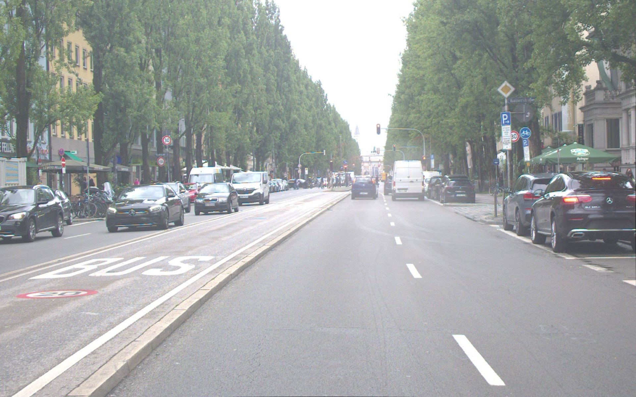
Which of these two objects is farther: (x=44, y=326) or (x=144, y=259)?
(x=144, y=259)

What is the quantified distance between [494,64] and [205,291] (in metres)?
58.1

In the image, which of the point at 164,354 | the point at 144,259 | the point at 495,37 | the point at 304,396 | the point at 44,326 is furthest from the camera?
the point at 495,37

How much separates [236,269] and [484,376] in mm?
9167

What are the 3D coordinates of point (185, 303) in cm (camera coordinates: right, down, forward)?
(-148, 122, 1280)

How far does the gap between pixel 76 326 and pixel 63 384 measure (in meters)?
3.08

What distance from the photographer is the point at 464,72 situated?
77.6 m

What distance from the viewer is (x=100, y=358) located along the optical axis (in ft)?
29.6

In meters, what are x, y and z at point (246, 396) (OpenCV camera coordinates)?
(-0.49, 1.41, 7.94)

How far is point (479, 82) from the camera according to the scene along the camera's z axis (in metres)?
77.7

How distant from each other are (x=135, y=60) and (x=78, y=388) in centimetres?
6352

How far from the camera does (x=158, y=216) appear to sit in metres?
35.0

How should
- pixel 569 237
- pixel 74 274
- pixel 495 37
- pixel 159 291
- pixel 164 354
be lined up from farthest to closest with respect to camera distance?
pixel 495 37 → pixel 569 237 → pixel 74 274 → pixel 159 291 → pixel 164 354

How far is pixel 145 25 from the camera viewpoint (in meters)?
71.0

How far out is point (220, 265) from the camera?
18102 millimetres

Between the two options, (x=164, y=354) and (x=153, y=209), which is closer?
(x=164, y=354)

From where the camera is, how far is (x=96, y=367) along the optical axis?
8.54 meters

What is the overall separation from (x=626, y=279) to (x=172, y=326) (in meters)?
8.58

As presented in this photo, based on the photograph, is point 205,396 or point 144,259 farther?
point 144,259

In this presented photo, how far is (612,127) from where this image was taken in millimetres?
70073

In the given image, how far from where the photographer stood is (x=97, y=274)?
16.8 meters

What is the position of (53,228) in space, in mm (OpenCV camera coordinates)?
(-7337, 950, 31678)

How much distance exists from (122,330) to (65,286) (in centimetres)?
492
